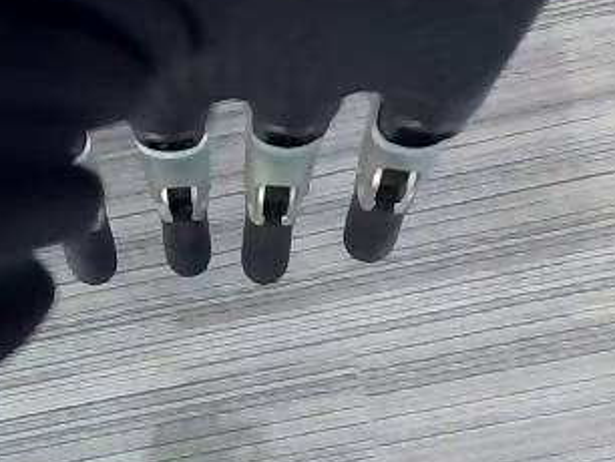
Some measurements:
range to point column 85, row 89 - 7.1 centimeters
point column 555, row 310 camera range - 67.3 centimeters
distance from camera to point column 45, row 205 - 7.2 centimeters
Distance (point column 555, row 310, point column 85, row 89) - 66.3 centimeters
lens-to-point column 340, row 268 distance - 66.8 centimeters
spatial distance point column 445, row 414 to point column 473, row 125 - 31.4 centimeters
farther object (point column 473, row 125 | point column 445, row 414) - point column 473, row 125
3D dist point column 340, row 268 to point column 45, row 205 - 60.1 centimeters
